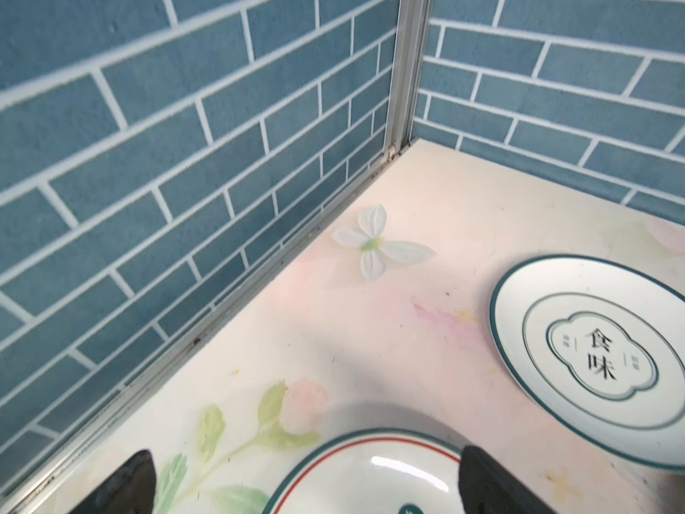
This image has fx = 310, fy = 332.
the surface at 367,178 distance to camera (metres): 0.486
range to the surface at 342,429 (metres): 0.251
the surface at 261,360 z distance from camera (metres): 0.288
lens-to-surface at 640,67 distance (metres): 0.376
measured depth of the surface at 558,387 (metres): 0.279
